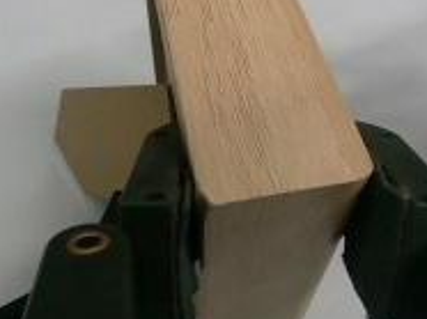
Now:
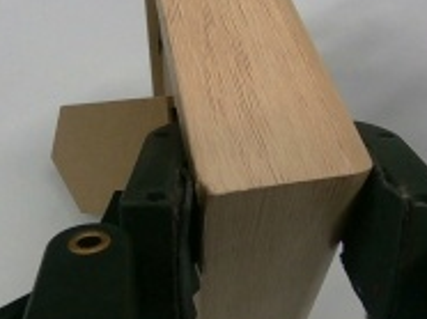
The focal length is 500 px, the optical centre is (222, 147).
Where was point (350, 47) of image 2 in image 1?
[394, 72]
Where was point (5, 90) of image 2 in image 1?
[64, 50]
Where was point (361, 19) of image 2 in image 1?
[406, 48]
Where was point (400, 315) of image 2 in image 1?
on the gripper
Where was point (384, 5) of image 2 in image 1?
out of view
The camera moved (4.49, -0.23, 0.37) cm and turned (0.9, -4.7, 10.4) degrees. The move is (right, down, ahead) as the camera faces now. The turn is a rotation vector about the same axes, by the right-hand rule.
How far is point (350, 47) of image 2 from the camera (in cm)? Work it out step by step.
In image 1: (394, 72)
Lens distortion: small
Corrected for the turn = (394, 72) rotated by (-0.9, 4.7, -10.4) degrees = (424, 43)
Disparity in x = 424 - 350 = 74 px
Pixels from centre = 424 - 222 = 202 px
Depth = (focal length × move right - pixels from centre × move ahead) / disparity = (500 × 4.49 - 202 × 0.37) / 74 = (2245 - 74.74) / 74 = 2170.26 / 74 = 29.3 cm
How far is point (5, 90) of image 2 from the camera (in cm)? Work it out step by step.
In image 1: (64, 50)
Lens distortion: small
Corrected for the turn = (64, 50) rotated by (-0.9, 4.7, -10.4) degrees = (95, 86)
Disparity in x = 95 - 5 = 90 px
Pixels from centre = 95 - 222 = -127 px
Depth = (focal length × move right - pixels from centre × move ahead) / disparity = (500 × 4.49 - (-127) × 0.37) / 90 = (2245 - (-46.99)) / 90 = 2291.99 / 90 = 25.5 cm
